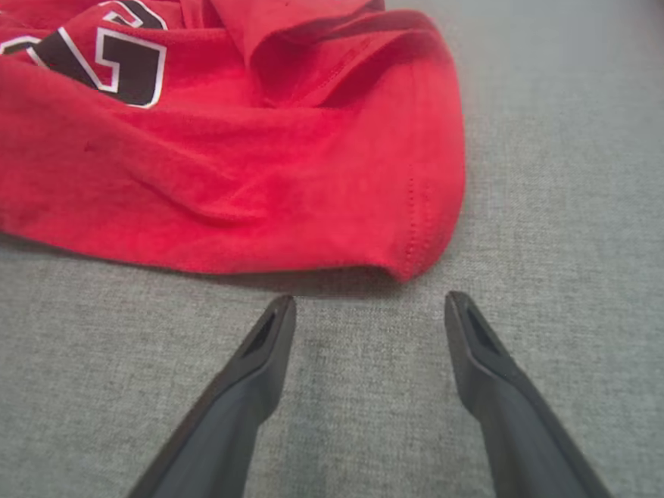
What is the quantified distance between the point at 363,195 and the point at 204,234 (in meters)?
0.063

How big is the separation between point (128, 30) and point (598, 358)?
0.754 feet

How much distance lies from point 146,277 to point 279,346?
0.280 feet

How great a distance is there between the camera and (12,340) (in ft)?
0.476

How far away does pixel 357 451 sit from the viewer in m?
0.099

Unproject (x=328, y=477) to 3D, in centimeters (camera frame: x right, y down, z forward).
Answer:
(-0.1, 6.2, 9.8)

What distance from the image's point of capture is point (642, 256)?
11.0 centimetres

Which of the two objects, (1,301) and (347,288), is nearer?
(347,288)

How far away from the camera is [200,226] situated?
0.149 metres

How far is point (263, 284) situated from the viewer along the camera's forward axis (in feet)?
0.450

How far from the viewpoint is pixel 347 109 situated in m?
0.164

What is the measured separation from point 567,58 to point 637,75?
0.034 m

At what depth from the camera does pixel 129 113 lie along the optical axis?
152 millimetres

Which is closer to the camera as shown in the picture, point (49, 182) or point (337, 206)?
point (337, 206)

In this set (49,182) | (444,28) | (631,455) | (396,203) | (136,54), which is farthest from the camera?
(444,28)

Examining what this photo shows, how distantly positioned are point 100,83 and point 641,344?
0.232 metres

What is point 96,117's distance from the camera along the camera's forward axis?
0.143 metres

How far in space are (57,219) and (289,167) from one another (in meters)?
0.093

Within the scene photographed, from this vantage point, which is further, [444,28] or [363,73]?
[444,28]

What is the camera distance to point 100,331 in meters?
0.138

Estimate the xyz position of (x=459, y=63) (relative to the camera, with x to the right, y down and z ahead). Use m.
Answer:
(0.068, -0.098, 0.198)

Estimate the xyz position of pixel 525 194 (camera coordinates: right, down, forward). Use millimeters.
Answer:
(71, -20, 133)

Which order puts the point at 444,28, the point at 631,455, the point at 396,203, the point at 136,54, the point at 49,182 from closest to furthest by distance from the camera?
the point at 631,455 → the point at 396,203 → the point at 49,182 → the point at 136,54 → the point at 444,28
